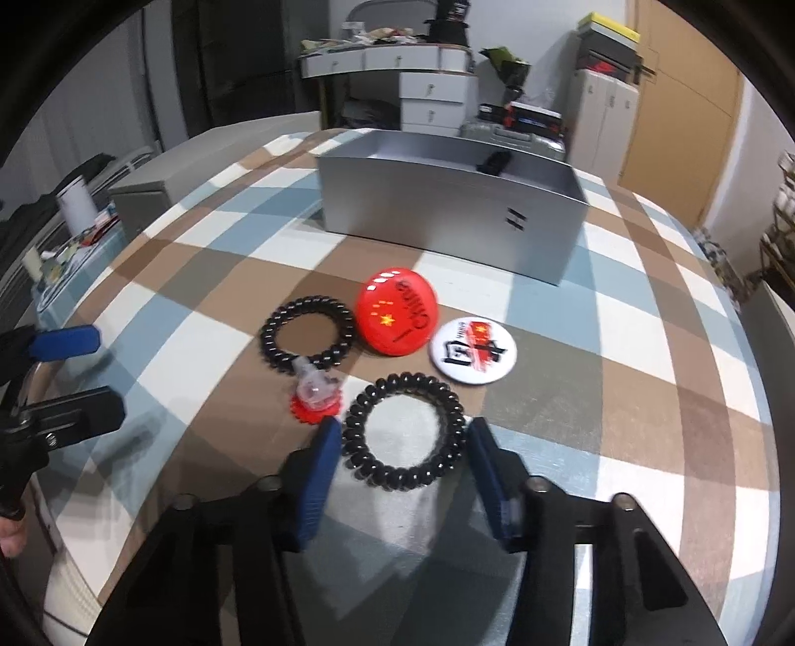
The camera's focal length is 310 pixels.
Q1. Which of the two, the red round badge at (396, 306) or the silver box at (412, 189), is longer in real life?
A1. the silver box

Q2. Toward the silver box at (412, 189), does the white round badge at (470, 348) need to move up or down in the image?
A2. up

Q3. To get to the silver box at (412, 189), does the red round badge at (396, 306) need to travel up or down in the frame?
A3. up

